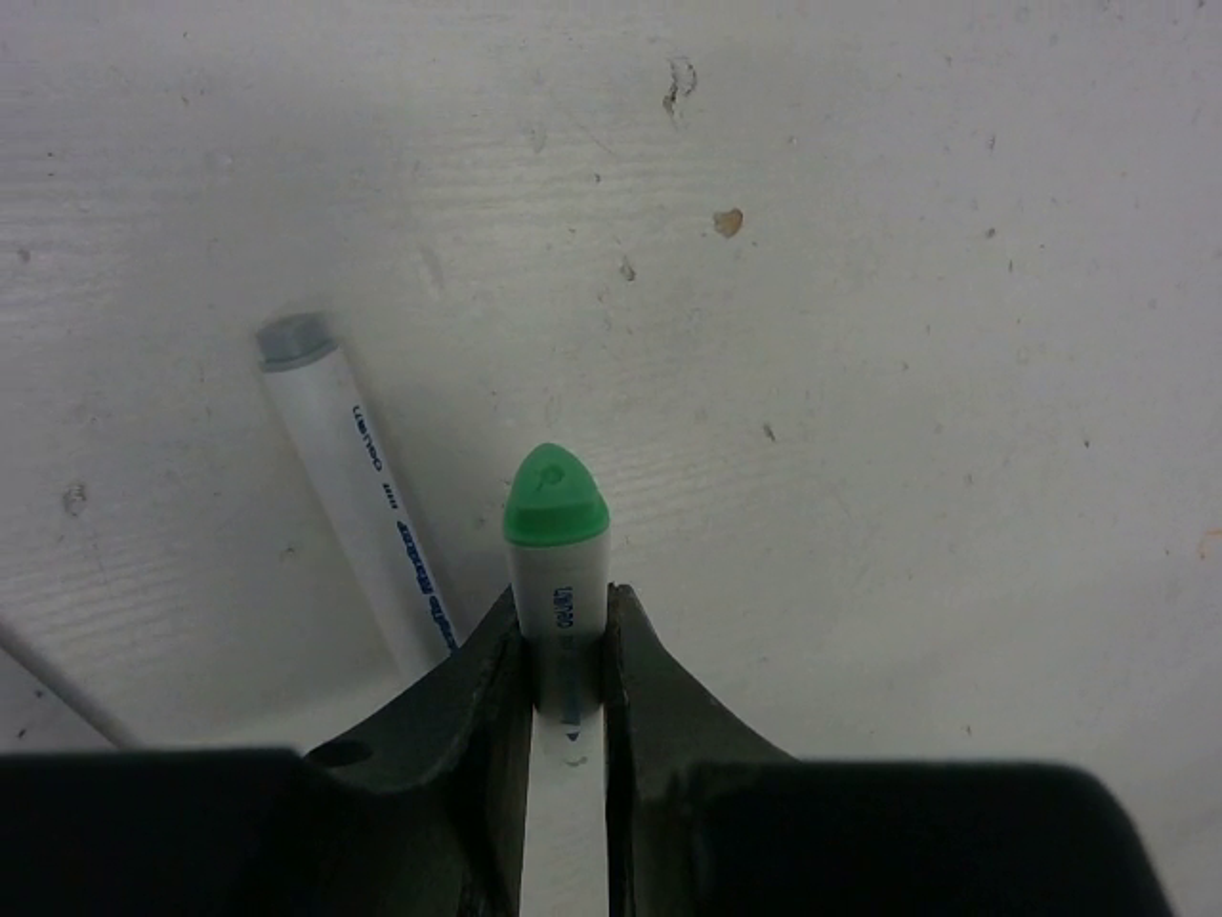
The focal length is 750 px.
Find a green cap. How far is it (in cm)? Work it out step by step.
Pixel: (554, 507)
Opposite edges: (508, 495), (600, 495)
Size in the image = 600 − 508 = 92 px
True size ≈ 1.2 cm
Distance = focal length × true size / size in the image = 750 × 1.2 / 92 = 9.8 cm
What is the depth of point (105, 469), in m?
0.122
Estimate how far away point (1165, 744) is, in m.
0.276
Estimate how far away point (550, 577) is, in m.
0.104
